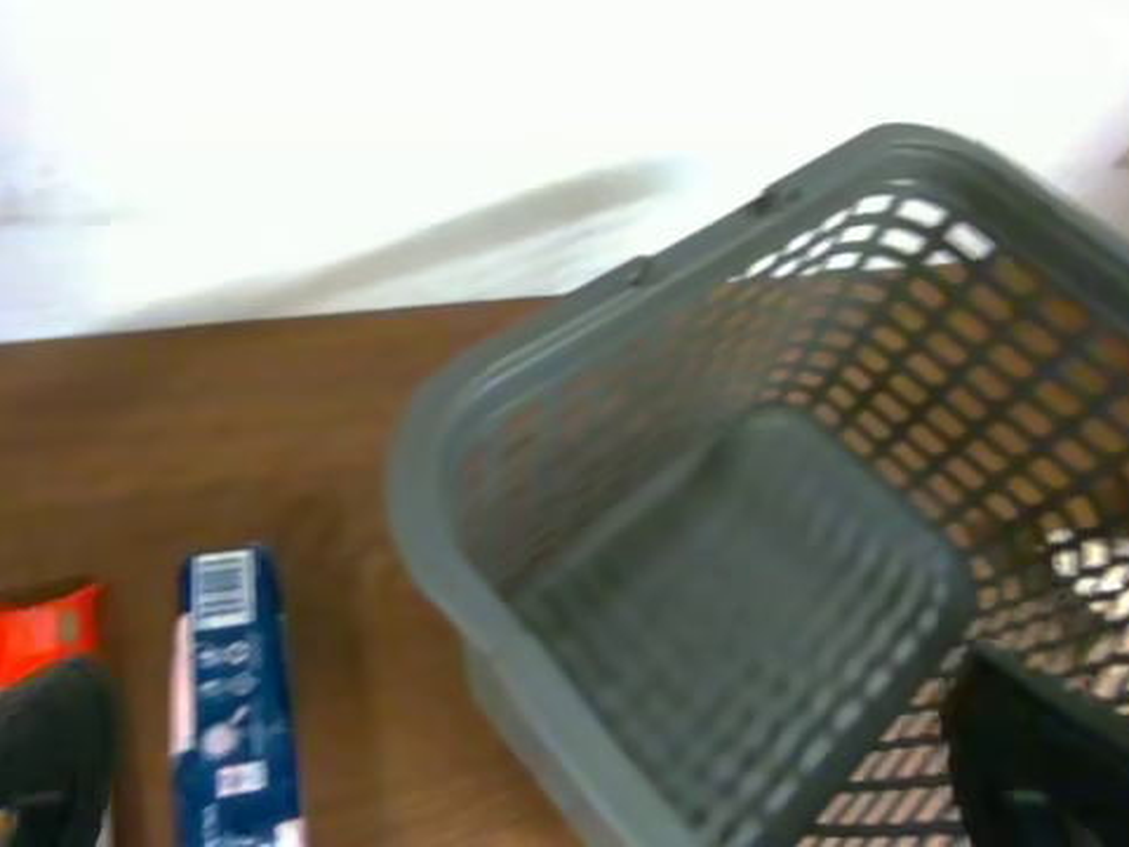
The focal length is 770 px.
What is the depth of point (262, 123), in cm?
49.1
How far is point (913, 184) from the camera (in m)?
0.464
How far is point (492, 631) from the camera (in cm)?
25.9
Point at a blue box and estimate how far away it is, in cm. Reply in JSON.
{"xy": [236, 707], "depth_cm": 41.4}
